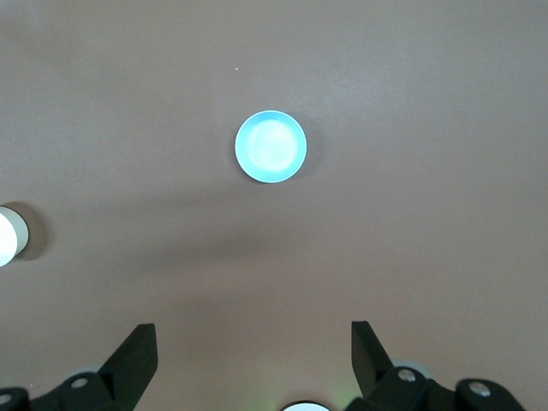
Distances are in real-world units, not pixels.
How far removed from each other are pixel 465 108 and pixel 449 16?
0.501 feet

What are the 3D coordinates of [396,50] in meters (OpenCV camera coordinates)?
(0.205, -0.266, 0.559)

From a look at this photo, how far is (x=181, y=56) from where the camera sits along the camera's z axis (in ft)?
1.879

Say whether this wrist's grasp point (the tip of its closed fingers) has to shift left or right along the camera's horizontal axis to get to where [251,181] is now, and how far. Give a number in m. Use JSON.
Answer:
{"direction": "left", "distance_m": 0.035}

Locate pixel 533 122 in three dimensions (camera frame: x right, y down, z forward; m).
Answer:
(0.451, -0.147, 0.576)

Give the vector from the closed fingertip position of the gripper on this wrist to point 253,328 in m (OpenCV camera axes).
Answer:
(-0.037, 0.190, 0.515)

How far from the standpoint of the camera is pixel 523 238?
62.0 centimetres

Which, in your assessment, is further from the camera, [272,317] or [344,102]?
[272,317]

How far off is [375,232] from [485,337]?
0.324 metres

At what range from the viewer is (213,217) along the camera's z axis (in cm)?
63.3

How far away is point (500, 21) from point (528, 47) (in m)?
0.065

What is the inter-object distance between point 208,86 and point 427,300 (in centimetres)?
58.3

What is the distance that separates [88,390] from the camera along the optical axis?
0.100 m

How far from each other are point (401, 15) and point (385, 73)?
0.093m

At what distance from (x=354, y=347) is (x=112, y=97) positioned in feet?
2.007

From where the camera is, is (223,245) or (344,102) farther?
(223,245)

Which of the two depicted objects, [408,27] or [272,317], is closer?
[408,27]

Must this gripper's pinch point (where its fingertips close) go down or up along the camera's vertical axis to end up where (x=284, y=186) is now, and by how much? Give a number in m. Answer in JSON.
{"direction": "up", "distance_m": 0.098}

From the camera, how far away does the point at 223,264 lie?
25.65 inches

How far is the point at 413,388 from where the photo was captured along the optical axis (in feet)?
0.320

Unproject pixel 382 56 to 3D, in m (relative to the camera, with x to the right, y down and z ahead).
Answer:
(0.181, -0.257, 0.561)

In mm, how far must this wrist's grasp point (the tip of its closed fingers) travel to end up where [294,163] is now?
451

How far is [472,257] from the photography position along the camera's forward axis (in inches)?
24.87

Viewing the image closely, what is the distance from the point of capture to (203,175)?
0.616m

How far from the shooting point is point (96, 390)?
0.328 ft
